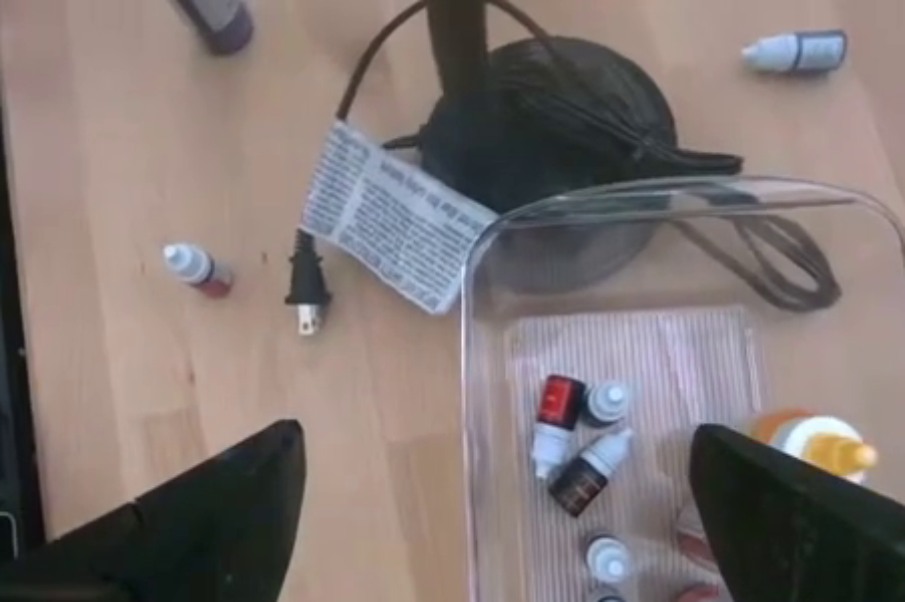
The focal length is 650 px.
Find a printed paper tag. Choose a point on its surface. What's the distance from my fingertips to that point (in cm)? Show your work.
Where the fingertips would meet: at (503, 465), depth ≈ 10.9 cm
Printed paper tag: at (408, 225), depth ≈ 30.9 cm
Forward = object depth − fingertip depth = 30.9 − 10.9 = 20.0 cm
Right of the fingertips ≈ -2.6 cm
Down from the fingertips ≈ -7.9 cm
Distance = √(forward² + right² + down²) = √(20.0² + (-2.6)² + (-7.9)²) = 21.7 cm
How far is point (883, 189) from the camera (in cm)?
32.7
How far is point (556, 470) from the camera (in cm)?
32.0
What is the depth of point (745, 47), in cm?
34.7
